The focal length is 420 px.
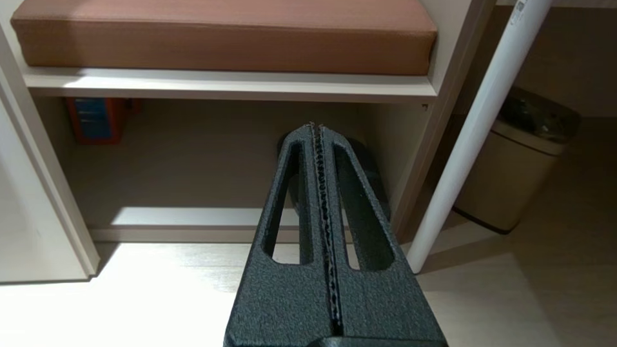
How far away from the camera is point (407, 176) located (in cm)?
84.7

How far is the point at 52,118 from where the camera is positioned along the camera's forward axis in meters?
0.893

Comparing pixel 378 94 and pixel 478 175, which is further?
pixel 478 175

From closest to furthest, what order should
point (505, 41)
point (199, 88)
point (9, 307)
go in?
point (505, 41) → point (199, 88) → point (9, 307)

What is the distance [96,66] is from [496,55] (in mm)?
620

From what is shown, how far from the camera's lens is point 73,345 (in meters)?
0.749

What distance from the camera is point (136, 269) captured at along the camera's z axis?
0.872 meters

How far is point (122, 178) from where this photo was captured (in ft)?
3.159

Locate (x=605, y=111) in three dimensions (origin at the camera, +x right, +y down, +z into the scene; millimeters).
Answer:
(996, -211, 1461)

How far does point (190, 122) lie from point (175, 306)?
1.654ft

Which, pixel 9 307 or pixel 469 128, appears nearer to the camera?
pixel 469 128

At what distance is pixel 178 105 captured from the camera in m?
1.159

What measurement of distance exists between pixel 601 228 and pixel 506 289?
356 mm

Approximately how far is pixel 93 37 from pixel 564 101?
1401 mm

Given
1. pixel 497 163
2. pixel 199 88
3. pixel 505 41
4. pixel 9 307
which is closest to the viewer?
pixel 505 41

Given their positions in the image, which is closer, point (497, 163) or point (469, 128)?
point (469, 128)

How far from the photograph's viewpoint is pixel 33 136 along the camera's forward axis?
59.3 cm

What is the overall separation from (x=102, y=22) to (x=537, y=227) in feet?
3.485

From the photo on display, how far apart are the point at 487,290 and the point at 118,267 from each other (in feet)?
2.631

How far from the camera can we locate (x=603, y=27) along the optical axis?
1.224m

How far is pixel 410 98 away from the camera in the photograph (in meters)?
0.705

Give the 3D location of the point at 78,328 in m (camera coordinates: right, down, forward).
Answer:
(-0.445, 0.301, 0.770)

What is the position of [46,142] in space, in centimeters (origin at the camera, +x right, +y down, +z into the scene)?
(-42.5, -5.0, 63.3)
